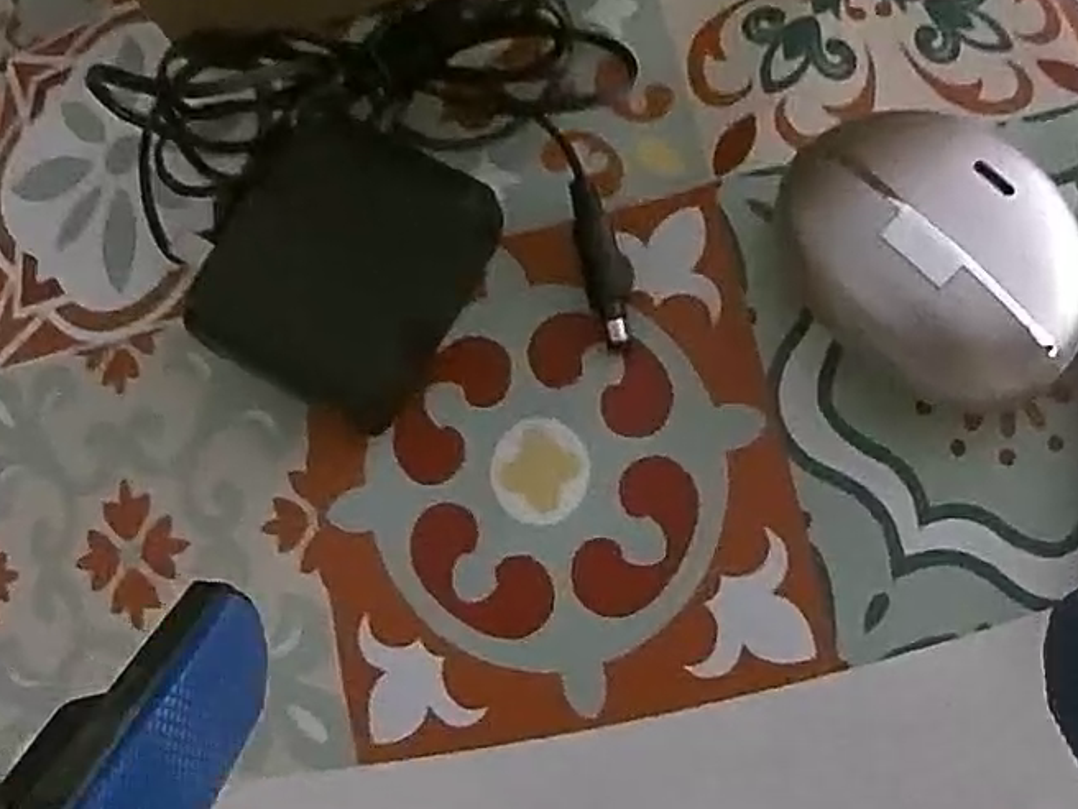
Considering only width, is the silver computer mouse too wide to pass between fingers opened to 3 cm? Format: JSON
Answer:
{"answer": true}
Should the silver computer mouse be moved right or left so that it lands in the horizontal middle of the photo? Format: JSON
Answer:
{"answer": "left"}
